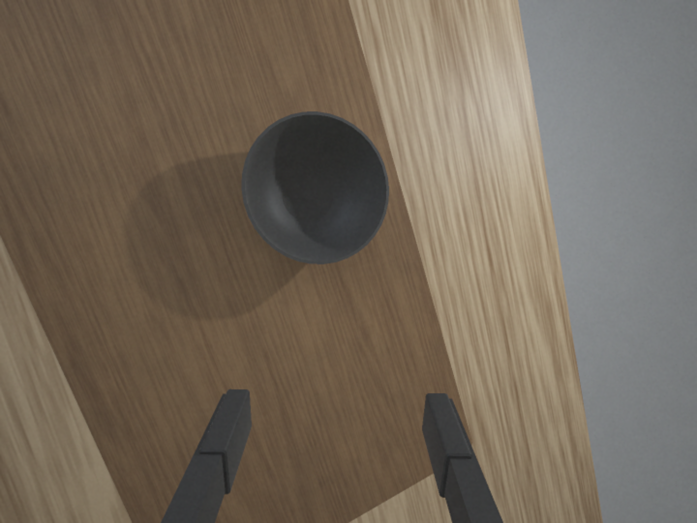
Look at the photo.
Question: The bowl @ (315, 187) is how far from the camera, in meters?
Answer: ~0.407 m

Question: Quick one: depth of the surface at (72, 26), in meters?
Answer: ~0.334 m

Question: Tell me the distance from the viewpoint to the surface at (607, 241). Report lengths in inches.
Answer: ~68.6 in

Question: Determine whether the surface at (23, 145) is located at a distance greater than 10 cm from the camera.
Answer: Yes

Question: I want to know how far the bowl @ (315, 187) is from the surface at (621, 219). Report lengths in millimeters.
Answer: ~1918 mm

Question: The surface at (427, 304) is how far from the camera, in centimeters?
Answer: ~46.4 cm

